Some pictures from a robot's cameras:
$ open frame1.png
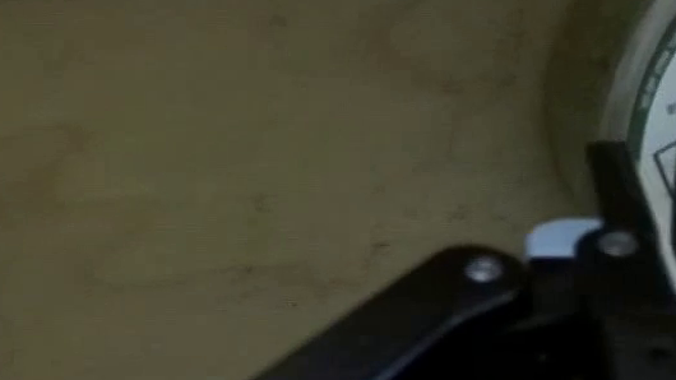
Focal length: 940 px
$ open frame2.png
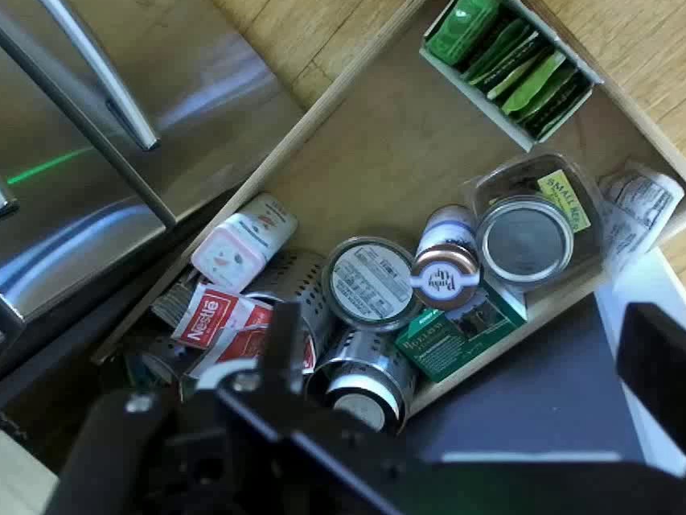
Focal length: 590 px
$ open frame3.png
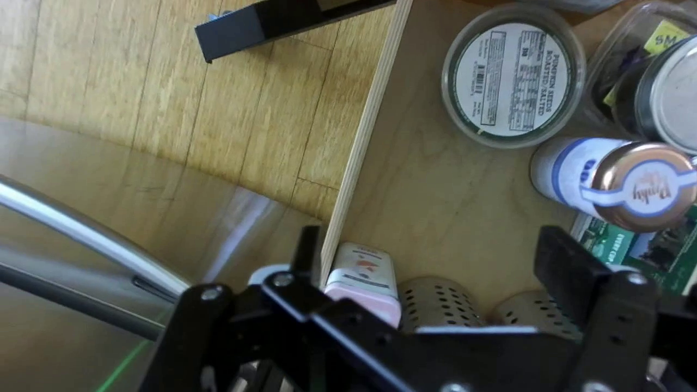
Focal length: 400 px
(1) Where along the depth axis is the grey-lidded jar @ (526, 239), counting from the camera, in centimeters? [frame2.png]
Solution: It's roughly 55 cm from the lens.
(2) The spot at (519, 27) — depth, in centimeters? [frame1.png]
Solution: The spot at (519, 27) sits about 24 cm away.
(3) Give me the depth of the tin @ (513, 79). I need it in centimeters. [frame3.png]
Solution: Roughly 34 cm.
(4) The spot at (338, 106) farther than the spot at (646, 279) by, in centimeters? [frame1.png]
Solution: About 13 cm.
